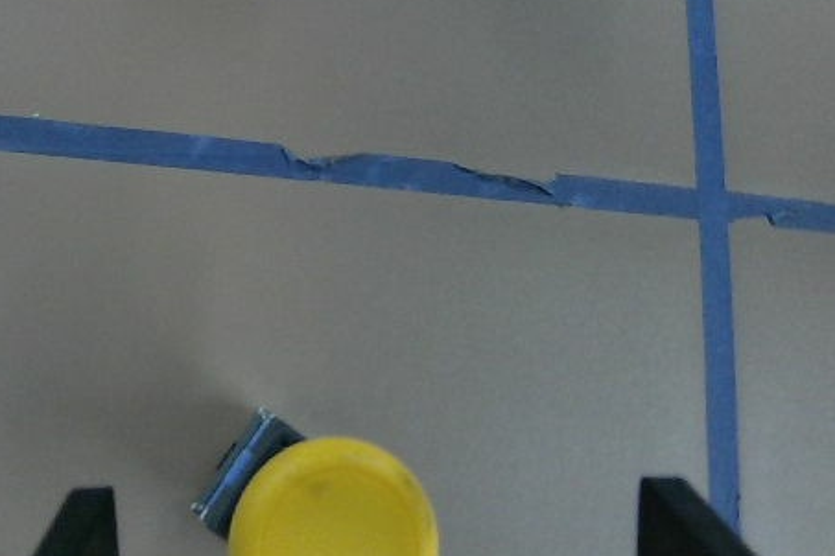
**Question:** What's the sideways correction so the jaws line up with the yellow cap in centimeters?
**Answer:** 0.7 centimeters left, roughly.

